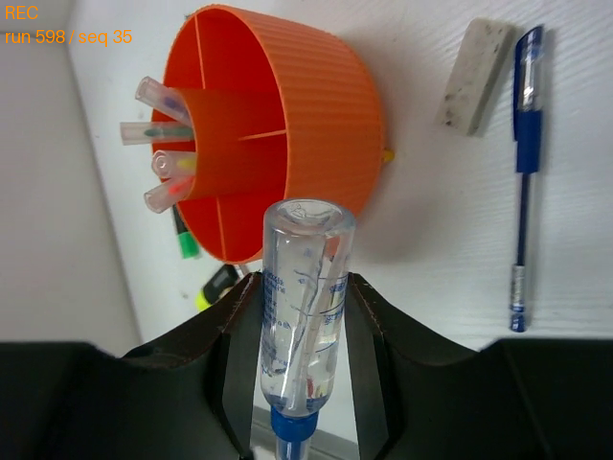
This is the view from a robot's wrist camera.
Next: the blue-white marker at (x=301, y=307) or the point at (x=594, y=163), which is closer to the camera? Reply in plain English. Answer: The blue-white marker at (x=301, y=307) is closer.
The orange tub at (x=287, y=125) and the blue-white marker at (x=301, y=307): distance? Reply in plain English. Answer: About 8.4cm, straight-line.
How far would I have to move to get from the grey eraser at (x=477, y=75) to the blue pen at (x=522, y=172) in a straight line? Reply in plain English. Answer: 5.4cm
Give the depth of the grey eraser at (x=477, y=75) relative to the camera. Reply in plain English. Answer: 18.7cm or so.
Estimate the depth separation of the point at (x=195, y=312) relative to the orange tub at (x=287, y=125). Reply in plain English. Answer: Something like 35.6cm.
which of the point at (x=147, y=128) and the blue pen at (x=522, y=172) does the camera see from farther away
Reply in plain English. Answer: That's the point at (x=147, y=128).
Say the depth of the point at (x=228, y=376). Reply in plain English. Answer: The depth is 8.1cm.
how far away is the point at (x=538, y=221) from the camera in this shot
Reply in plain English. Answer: The point at (x=538, y=221) sits about 18.4cm away.
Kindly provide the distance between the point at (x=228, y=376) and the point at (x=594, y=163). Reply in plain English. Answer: About 17.7cm apart.
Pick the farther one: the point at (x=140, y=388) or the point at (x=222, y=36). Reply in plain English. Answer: The point at (x=222, y=36), I'd say.
